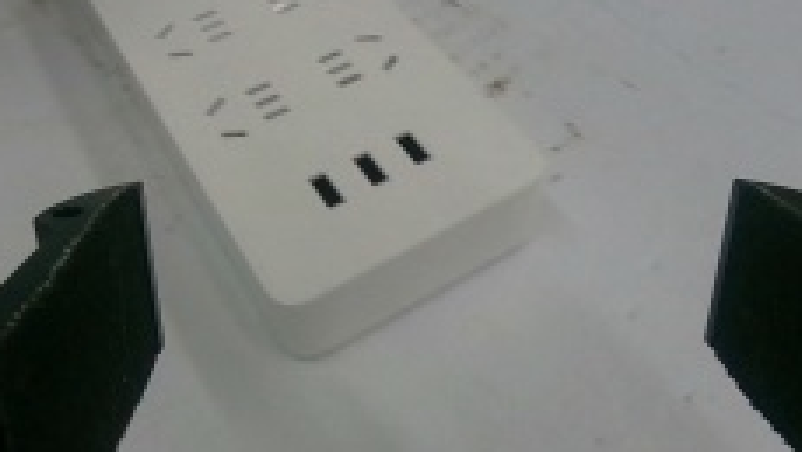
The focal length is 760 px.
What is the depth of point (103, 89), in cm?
28.1
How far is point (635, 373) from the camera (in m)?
0.207
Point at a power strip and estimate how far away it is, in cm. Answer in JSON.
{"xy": [365, 173], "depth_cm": 21.3}
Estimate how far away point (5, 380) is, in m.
0.072
